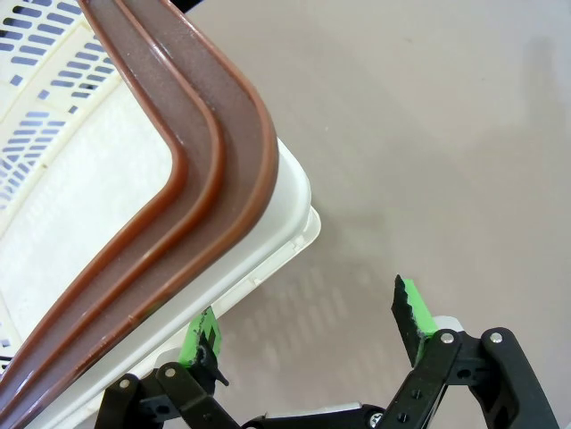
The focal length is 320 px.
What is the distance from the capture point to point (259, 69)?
0.27m

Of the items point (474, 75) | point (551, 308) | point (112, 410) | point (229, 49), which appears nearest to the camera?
point (112, 410)

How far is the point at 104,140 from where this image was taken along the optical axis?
27.7 cm

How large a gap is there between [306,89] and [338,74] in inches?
1.25

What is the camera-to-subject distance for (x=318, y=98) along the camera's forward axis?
25.7 centimetres

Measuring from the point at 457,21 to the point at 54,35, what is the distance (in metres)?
0.37

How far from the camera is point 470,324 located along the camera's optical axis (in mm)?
226

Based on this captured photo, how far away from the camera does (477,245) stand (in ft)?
0.76

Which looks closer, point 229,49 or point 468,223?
point 468,223

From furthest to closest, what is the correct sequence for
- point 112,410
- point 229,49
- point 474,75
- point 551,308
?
1. point 229,49
2. point 474,75
3. point 551,308
4. point 112,410

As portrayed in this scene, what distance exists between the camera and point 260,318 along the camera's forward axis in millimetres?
249

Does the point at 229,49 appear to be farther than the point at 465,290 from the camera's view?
Yes

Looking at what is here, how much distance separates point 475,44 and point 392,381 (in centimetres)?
31.8

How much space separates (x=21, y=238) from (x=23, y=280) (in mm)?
50

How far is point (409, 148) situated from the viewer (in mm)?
244

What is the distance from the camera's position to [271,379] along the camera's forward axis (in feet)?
0.80

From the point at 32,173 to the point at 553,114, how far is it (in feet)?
1.80

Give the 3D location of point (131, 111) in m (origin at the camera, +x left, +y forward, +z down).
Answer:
(0.158, 0.275, -0.116)

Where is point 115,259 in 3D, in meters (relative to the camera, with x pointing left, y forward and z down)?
(0.048, 0.079, 0.008)

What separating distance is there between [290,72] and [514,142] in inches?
8.26

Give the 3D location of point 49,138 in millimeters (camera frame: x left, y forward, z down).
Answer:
(252, 258, -95)

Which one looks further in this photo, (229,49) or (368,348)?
(229,49)

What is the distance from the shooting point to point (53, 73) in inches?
8.03
